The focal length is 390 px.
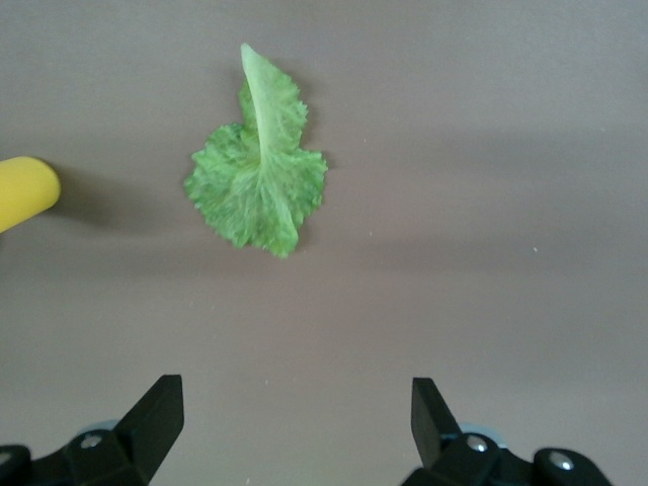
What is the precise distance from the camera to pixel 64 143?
335 millimetres

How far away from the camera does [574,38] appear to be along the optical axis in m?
0.307

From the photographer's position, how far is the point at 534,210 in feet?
1.194

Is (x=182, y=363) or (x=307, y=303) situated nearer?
(x=307, y=303)

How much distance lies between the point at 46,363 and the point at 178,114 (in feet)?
1.057

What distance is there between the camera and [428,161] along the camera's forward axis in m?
0.345

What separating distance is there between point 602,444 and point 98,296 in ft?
2.030

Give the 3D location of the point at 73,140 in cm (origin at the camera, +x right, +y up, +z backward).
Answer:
(-21.8, 9.0, -33.4)

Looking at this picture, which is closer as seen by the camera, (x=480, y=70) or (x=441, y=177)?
(x=480, y=70)

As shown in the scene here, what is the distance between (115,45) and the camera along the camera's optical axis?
1.002 feet

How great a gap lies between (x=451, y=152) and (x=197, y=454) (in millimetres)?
461

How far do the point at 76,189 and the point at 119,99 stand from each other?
0.095 m

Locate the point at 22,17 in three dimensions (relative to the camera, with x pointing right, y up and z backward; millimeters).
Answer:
(-232, 174, -298)

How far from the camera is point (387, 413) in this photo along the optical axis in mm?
464

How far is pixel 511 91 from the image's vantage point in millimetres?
322

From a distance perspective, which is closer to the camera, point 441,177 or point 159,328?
point 441,177

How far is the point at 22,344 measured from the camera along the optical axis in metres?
0.419
